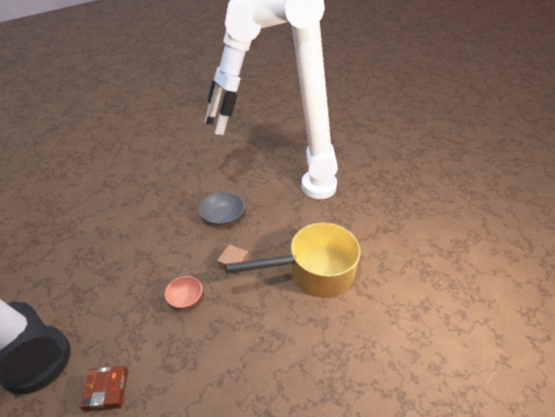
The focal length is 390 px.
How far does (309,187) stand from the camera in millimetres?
1224

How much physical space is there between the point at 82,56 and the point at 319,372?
6.425 ft

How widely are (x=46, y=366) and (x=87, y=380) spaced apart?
0.094 metres

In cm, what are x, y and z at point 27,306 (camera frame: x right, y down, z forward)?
(-52.2, 20.4, 82.7)

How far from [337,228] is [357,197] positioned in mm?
250

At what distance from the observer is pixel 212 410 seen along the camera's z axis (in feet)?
2.596

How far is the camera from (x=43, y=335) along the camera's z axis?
0.771 meters

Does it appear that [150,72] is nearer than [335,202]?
No

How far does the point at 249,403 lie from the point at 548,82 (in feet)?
6.353

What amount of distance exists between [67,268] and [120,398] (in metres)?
0.414

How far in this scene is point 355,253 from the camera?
3.293 feet

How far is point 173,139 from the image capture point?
1474 millimetres

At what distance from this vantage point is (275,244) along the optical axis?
1.104 m

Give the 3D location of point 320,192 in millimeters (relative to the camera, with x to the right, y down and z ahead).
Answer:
(133, -50, 1213)

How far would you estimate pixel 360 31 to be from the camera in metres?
2.259

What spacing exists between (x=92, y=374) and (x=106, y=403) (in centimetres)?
7.3

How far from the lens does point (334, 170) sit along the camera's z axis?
116.5cm

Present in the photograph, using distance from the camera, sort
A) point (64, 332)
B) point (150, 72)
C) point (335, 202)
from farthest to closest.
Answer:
1. point (150, 72)
2. point (335, 202)
3. point (64, 332)

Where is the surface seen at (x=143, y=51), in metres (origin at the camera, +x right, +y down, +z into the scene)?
(-0.704, -0.826, 2.055)

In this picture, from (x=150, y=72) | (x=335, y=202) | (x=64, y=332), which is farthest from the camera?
(x=150, y=72)

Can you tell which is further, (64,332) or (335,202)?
(335,202)

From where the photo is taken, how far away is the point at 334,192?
1.243 meters
